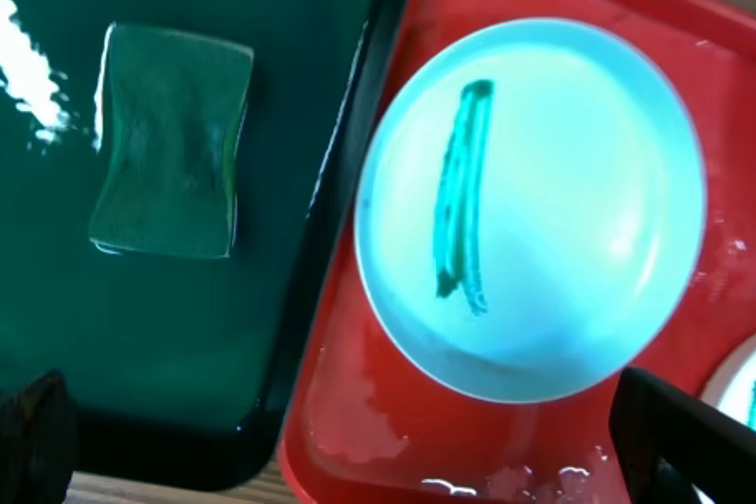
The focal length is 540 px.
Is the tray at pixel (397, 443) located at a straight-line distance greater than 50 centimetres from the gripper's fingertips? Reply YES or NO.
Answer: NO
Imagine someone sliding the tray at pixel (397, 443) over to the green sponge. Right or left, in the image?
Answer: Left
Taking the tray at pixel (397, 443) as the starting point, is the green sponge up or down in the frame?
Answer: Up
